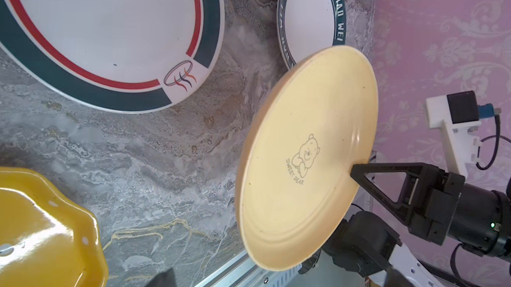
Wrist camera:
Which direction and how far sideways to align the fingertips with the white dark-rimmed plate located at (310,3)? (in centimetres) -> right by 5.4 cm
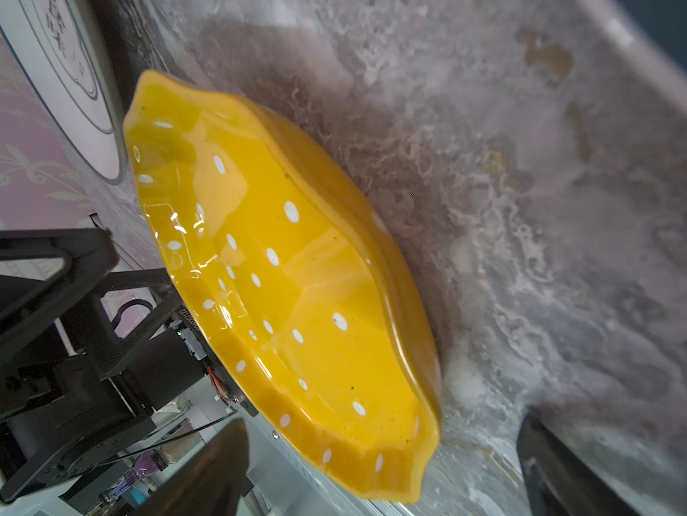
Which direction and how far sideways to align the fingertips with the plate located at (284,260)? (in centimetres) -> left by 4.0 cm
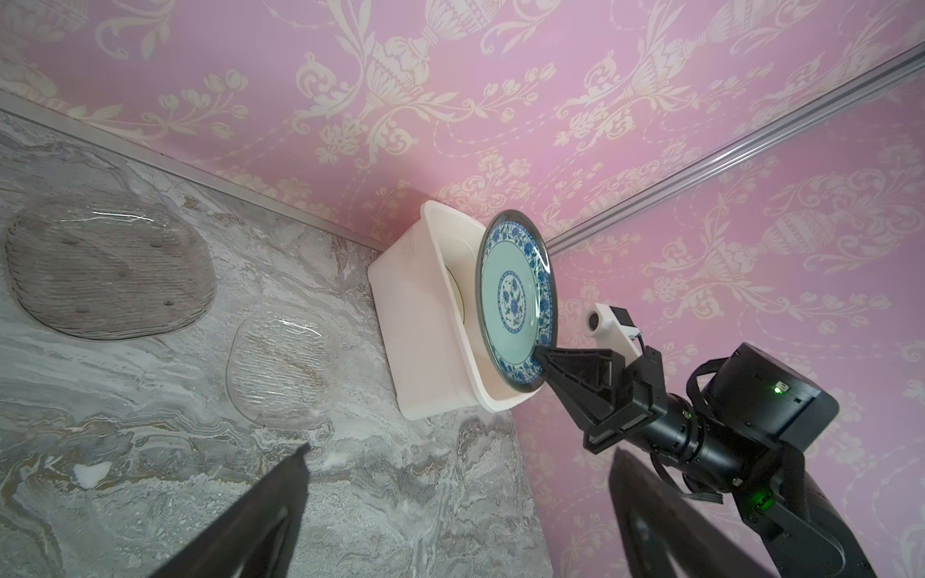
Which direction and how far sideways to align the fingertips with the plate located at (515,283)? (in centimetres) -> right by 5.9 cm
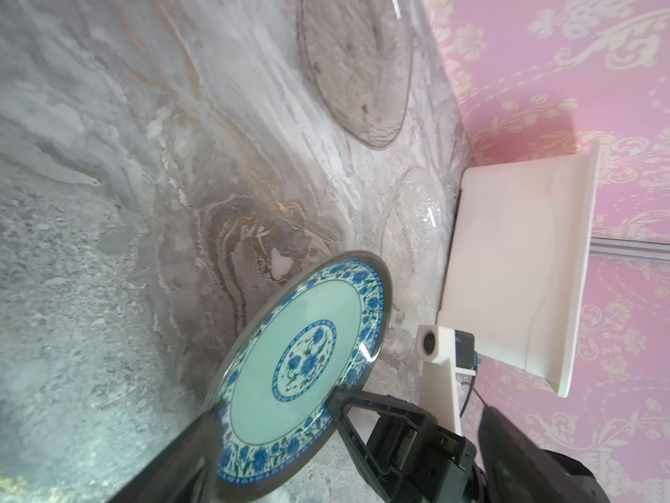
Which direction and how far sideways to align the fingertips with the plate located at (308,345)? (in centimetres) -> left by 2.5 cm
